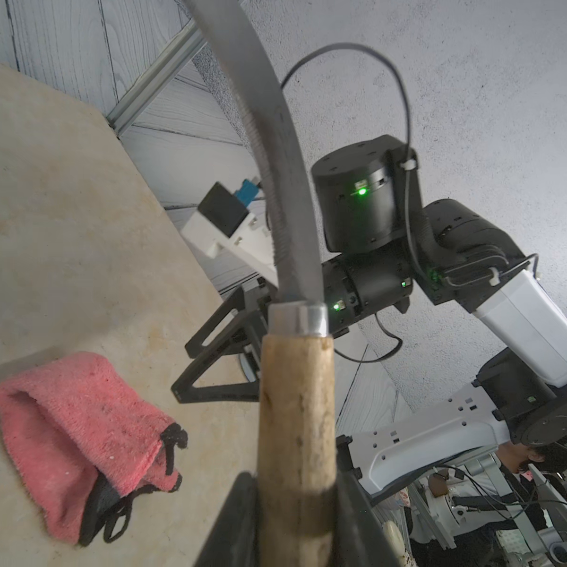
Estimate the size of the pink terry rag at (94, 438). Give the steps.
True size ≈ 14.3 cm
Opposite edges: (55, 361), (130, 508)
Size in the image = √((130 − 55)² + (508 − 361)²) = 165 px
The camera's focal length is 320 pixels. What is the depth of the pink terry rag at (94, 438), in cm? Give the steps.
Depth = focal length × true size / size in the image = 320 × 14.3 / 165 = 27.7 cm
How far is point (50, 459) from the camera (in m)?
0.261
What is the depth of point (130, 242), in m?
0.515
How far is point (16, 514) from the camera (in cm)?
23.8
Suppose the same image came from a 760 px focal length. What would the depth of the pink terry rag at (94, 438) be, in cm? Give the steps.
Depth = focal length × true size / size in the image = 760 × 14.3 / 165 = 65.9 cm
